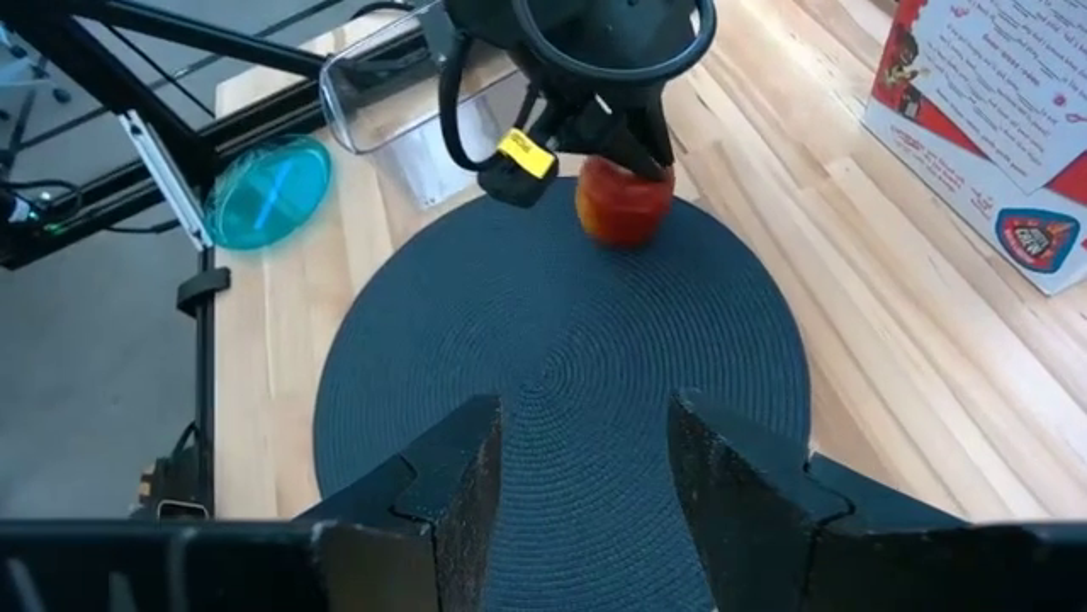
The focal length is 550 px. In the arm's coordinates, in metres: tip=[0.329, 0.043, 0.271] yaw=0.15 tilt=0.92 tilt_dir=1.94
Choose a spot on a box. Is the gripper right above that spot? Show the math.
Box: at (975, 113)
Going straight down, the gripper lands at: (679, 559)
Error right in the picture ≈ 0.220 m
Error up in the picture ≈ 0.248 m
Picture right, in the arm's axes = (cos(yaw), sin(yaw)) = (cos(0.15), sin(0.15)) = (0.989, 0.149)
Picture up, in the arm's axes = (-sin(yaw), cos(yaw)) = (-0.149, 0.989)
Move = error right · picture right + error up · picture up = 0.220 · (0.989, 0.149) + 0.248 · (-0.149, 0.989) = (0.181, 0.278) m
Target = tip + move = (0.329, 0.043) + (0.181, 0.278) = (0.510, 0.321) m
Distance to move = √(0.181² + 0.278²) = 0.332 m
Lined up (within 0.02 m)? 0.332 ≥ 0.02, so no
